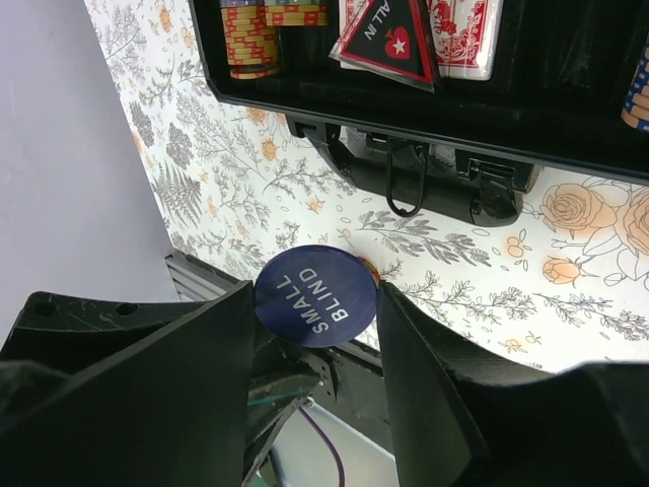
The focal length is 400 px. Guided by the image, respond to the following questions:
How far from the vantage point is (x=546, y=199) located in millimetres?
213

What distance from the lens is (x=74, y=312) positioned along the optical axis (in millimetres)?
175

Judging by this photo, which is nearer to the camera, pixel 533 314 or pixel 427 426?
pixel 427 426

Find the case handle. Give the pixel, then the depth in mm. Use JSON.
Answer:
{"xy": [406, 187], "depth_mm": 247}

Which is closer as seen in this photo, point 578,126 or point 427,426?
point 427,426

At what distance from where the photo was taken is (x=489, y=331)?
27.9cm

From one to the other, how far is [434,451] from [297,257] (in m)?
0.08

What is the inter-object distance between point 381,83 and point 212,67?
0.465 ft

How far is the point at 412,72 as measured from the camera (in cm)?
19.7

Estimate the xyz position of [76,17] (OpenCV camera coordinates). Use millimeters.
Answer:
(-334, -308, 533)

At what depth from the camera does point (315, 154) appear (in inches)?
12.73

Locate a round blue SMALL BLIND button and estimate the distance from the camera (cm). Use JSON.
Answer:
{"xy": [316, 294], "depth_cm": 14.9}

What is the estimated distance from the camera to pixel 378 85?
0.21 metres

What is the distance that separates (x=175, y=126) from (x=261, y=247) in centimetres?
17.7

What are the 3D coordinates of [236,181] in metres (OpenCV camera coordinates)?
(-0.093, -0.069, 0.427)

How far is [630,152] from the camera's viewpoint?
13.9 cm

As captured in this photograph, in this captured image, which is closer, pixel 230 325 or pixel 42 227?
pixel 230 325

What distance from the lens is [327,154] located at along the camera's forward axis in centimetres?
27.0

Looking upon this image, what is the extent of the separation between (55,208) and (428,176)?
566mm
